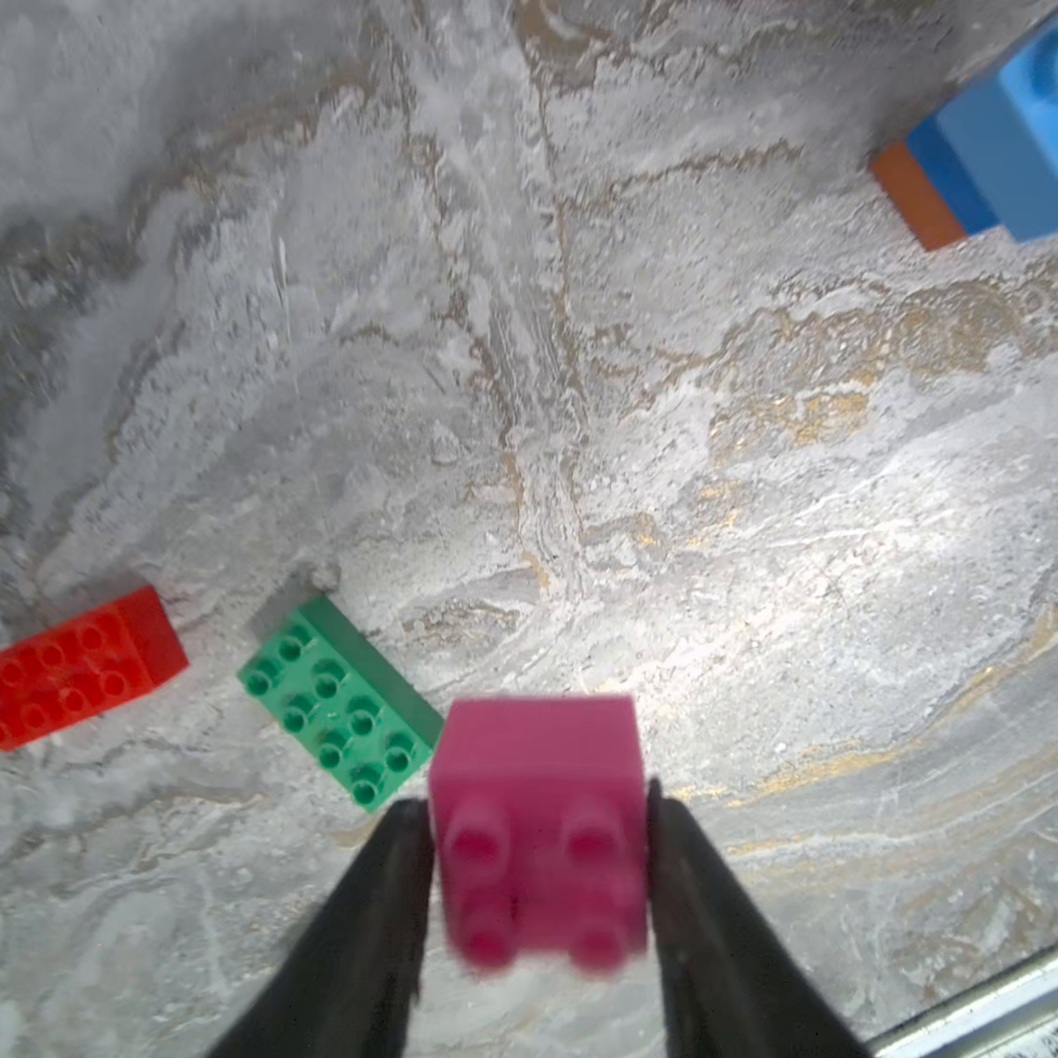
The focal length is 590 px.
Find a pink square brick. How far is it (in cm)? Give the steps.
Location: (539, 795)
Edge pixels: (436, 838), (645, 835)
Size in pixels = sqrt((645 - 436)**2 + (838 - 835)**2) = 209 px
Physical size ~ 3.0 cm
Distance = focal length * physical size / size in pixels = 590 * 3.0 / 209 = 8.5 cm
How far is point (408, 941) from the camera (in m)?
0.079
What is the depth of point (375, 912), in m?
0.070
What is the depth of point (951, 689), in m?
0.198
